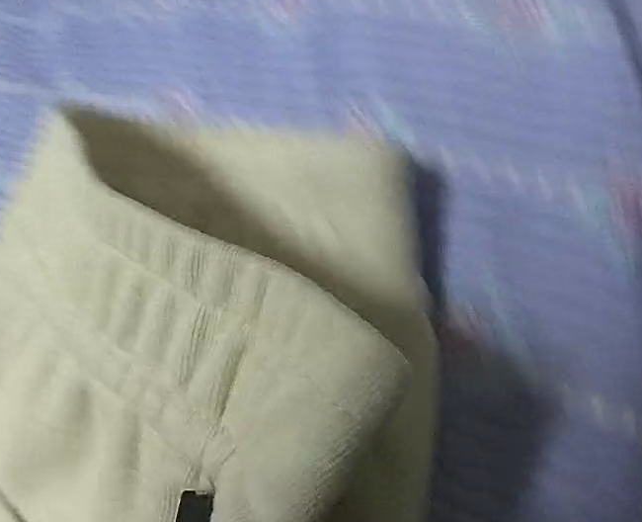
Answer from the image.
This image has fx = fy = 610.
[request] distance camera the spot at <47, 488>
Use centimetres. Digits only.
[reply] 14.4
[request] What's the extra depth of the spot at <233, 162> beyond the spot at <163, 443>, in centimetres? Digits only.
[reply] 4.4
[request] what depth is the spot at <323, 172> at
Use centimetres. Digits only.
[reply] 16.4
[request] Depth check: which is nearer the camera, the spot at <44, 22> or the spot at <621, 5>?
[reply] spot at <621, 5>
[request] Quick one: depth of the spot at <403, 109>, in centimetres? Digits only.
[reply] 17.9
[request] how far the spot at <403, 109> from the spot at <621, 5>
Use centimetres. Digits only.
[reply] 8.0
